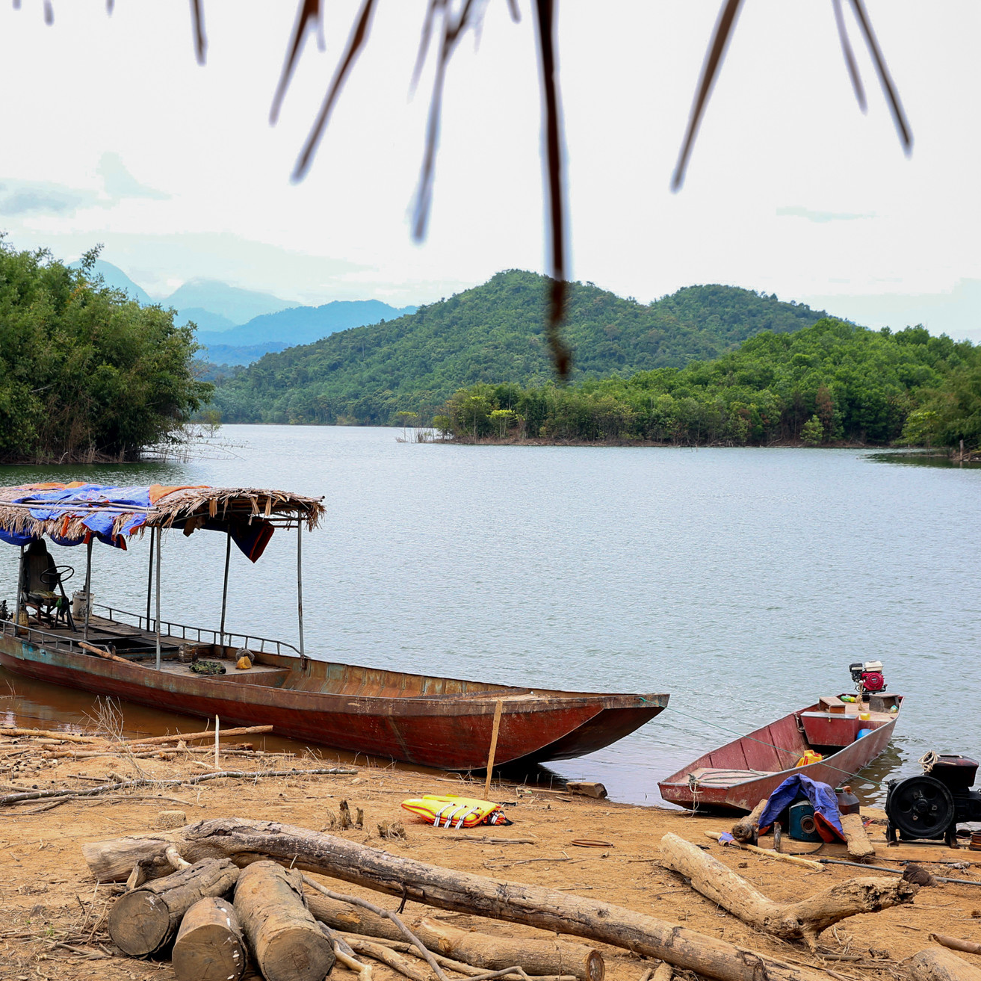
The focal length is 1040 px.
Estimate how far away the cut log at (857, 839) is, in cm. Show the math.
Opposite edges: (852, 814), (863, 859)
Actual span ≈ 33.1 cm
Apparent span = √((863 - 852)² + (859 - 814)²) = 46 px
Distance = focal length × actual span / apparent span = 1040 × 33.1 / 46 = 748.3 cm
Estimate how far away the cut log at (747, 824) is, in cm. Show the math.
Opposite edges: (761, 799), (750, 843)
Actual span ≈ 33.8 cm
Apparent span = √((761 - 750)² + (843 - 799)²) = 45 px
Distance = focal length × actual span / apparent span = 1040 × 33.8 / 45 = 781.2 cm
